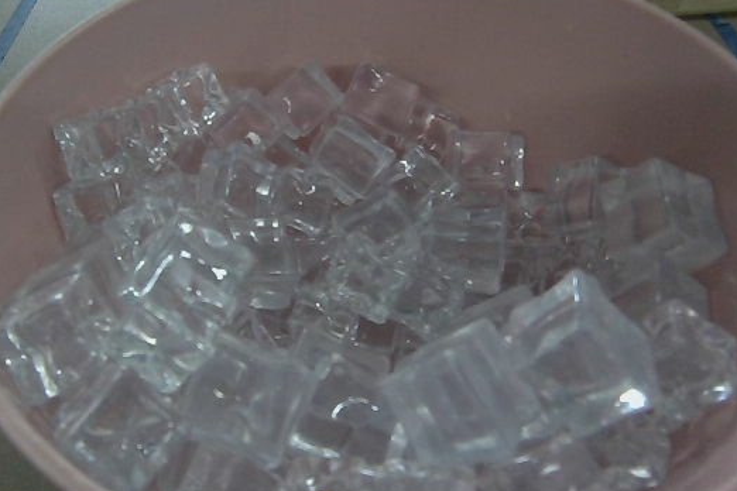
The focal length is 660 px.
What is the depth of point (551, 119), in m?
0.22
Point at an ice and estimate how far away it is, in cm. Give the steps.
Position in the image: (579, 352)
Opposite edges: (534, 389), (634, 324)
Apparent size = √((634 − 534)² + (389 − 324)²) = 119 px
Real size ≈ 2.7 cm
Depth = focal length × real size / apparent size = 660 × 2.7 / 119 = 15.0 cm
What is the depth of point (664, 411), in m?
0.14
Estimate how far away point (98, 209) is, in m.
0.19
